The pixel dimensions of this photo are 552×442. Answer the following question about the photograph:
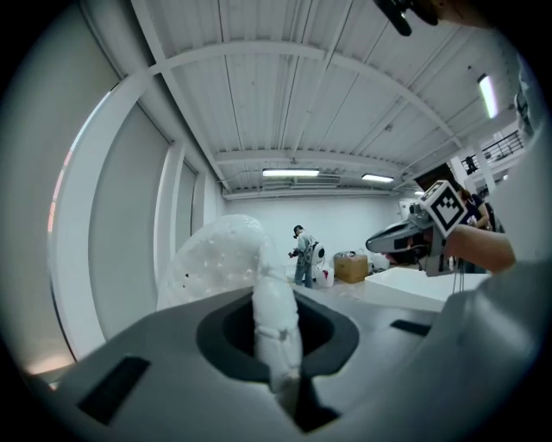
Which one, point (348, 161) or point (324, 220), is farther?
point (324, 220)

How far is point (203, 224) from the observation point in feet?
6.362

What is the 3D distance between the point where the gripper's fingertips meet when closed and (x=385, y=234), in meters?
0.240

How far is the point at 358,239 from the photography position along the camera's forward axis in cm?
367.0

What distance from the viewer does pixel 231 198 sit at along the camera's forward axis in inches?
127.28

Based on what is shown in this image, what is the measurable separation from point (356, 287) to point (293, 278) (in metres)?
1.430

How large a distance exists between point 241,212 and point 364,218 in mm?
3871

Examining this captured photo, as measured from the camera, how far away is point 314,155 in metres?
2.215

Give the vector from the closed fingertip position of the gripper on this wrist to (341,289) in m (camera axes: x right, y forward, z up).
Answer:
(1.445, 2.371, -1.449)

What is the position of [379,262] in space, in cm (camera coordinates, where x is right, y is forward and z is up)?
(321.2, 325.0, -125.1)

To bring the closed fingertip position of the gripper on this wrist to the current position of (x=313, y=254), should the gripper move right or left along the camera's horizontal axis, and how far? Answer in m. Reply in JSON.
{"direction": "right", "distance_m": 0.662}

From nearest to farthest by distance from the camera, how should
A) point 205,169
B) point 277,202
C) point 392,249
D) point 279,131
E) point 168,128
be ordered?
point 392,249
point 168,128
point 279,131
point 205,169
point 277,202

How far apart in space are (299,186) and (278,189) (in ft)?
1.809

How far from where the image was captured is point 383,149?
2095mm

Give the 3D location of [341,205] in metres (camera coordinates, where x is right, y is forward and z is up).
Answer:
(2.071, 3.792, 0.476)

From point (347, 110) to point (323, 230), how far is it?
290.8 cm

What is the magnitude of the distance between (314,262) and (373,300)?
3.605 feet

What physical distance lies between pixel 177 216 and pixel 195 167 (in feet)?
3.068

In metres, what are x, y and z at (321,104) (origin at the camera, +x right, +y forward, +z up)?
(0.601, 1.297, 1.503)

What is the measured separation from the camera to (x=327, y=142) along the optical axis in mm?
2019

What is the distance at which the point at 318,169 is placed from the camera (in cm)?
244.3

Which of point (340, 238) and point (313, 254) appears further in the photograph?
point (340, 238)

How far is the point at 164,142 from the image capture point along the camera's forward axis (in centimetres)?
111.5

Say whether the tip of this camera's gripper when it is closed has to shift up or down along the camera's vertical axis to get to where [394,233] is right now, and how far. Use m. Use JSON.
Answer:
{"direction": "up", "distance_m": 0.030}

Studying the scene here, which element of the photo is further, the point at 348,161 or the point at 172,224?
the point at 348,161

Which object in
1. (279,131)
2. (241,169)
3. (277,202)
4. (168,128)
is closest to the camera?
(168,128)

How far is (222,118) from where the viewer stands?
4.621 feet
